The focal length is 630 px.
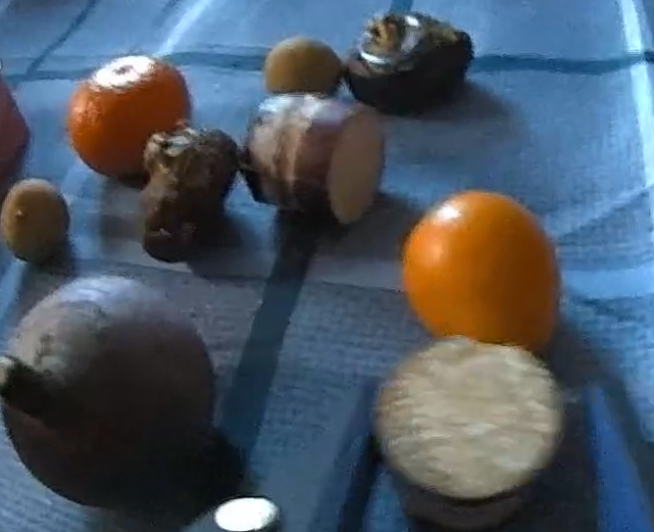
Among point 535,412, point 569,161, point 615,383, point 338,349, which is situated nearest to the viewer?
point 535,412

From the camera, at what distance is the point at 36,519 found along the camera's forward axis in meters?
0.141

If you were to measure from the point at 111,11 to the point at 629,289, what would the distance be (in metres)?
0.324

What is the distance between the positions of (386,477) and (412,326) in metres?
0.040

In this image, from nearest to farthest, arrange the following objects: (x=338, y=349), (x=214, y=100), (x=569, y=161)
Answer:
(x=338, y=349) < (x=569, y=161) < (x=214, y=100)

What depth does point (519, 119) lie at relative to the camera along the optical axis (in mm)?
197

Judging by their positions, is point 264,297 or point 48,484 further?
point 264,297

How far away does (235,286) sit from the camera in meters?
0.176

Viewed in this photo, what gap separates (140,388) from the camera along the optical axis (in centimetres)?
11.4

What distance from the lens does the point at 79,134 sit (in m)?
0.208

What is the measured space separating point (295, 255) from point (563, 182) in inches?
3.22

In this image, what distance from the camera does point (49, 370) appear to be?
0.109 metres

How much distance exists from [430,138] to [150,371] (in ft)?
0.411

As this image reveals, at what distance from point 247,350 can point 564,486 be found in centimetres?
8.5

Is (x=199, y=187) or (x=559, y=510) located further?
(x=199, y=187)

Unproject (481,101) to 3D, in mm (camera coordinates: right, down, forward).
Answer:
(52, -57, 207)

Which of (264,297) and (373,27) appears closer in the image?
(264,297)

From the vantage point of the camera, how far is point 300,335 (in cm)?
16.0

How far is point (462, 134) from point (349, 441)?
0.129m

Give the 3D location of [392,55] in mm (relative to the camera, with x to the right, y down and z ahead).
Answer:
(20, -70, 201)

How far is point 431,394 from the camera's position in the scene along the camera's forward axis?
0.362ft

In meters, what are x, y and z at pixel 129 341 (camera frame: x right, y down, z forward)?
(-0.038, 0.014, 0.114)

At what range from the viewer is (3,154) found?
0.821ft
